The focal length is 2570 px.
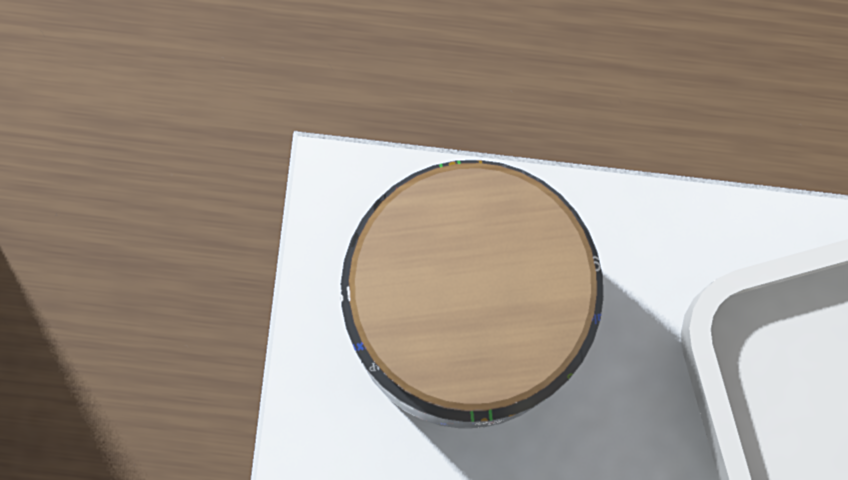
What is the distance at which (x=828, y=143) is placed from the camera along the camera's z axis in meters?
1.775

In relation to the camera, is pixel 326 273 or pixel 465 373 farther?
pixel 326 273

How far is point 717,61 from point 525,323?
96.1 centimetres

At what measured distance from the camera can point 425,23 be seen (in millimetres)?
1783

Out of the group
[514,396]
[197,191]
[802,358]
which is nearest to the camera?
[514,396]

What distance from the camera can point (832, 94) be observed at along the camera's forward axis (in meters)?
1.779

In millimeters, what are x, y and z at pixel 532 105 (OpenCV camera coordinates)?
(75, -93, 1778)

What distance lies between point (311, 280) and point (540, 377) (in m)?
0.160

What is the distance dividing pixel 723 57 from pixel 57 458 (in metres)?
0.535

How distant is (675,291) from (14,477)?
2.861ft

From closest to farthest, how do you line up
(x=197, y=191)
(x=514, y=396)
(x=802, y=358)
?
(x=514, y=396) → (x=802, y=358) → (x=197, y=191)

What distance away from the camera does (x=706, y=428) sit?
0.968 meters

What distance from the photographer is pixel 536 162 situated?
98.5 cm

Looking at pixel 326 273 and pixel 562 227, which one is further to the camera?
pixel 326 273

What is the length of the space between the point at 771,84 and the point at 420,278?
969 millimetres

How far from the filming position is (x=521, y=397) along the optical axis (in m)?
0.846

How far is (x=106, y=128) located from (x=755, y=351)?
2.890 ft

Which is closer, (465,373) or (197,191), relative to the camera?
(465,373)

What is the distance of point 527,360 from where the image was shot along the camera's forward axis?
0.846 meters

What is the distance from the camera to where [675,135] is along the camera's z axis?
177.6cm

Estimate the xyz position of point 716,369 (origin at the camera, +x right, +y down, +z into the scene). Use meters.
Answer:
(0.107, 0.047, 0.944)

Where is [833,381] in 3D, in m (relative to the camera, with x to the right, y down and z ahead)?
(0.155, 0.054, 0.974)

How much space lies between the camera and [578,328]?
847mm
